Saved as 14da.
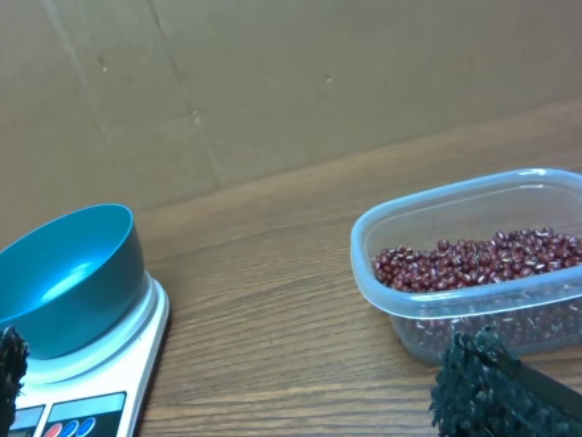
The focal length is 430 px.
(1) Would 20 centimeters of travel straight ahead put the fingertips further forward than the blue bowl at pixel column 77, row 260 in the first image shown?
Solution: nope
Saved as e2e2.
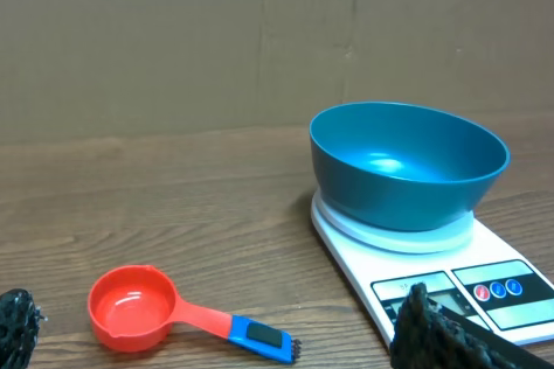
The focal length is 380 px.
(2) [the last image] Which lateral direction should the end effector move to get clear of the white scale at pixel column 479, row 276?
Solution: left
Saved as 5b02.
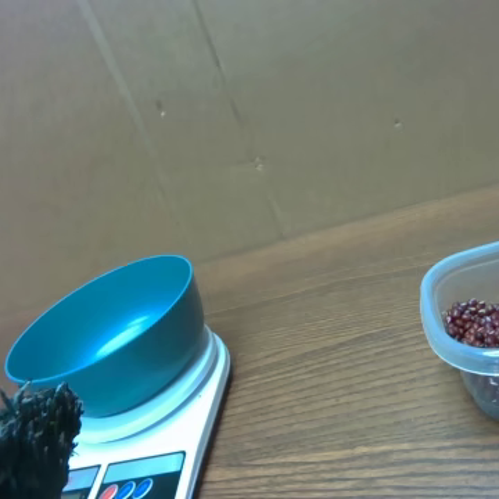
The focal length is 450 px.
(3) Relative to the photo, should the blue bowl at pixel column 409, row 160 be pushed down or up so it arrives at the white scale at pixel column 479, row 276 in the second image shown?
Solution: down
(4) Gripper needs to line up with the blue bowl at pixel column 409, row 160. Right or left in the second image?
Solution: right
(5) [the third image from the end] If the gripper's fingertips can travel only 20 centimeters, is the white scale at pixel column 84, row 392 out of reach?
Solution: yep
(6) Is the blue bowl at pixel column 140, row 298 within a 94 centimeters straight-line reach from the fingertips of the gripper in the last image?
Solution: yep
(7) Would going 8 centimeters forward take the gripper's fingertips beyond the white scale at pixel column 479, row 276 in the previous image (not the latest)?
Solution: nope
